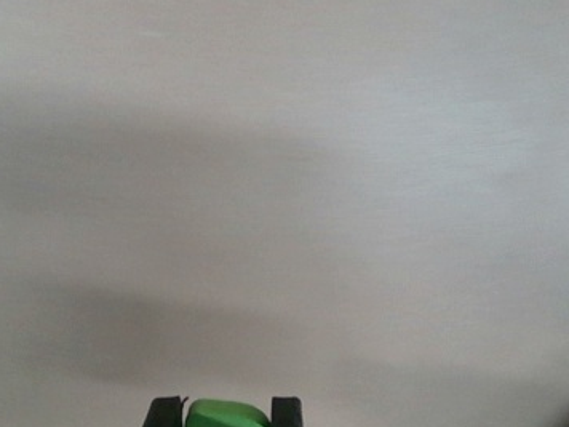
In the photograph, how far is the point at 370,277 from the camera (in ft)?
0.80

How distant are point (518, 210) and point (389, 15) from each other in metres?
0.09

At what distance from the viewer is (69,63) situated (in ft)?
0.76

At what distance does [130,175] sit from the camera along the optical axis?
0.24 meters

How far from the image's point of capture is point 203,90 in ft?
0.77

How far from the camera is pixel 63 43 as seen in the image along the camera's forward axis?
0.23 meters

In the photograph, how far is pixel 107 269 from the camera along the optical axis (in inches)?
9.48

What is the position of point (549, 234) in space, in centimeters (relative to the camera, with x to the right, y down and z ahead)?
(10.2, 0.8, 24.1)

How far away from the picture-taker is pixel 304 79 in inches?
9.19

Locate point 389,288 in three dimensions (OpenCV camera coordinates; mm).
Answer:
(41, 29, 243)

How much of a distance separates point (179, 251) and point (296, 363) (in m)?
0.06

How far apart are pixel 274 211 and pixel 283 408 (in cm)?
10.2

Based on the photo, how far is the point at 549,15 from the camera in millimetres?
231

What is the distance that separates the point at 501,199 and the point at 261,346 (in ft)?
0.36

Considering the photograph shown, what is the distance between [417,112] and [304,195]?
0.175 ft

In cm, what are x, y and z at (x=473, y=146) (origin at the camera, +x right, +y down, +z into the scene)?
(7.2, -2.6, 23.7)

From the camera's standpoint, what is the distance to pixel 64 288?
9.51 inches

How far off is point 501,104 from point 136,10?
5.59 inches
